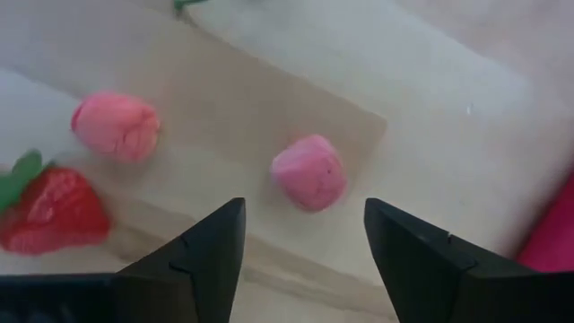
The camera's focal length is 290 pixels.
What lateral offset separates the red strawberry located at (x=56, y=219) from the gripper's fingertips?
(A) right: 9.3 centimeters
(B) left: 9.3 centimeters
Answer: (B)
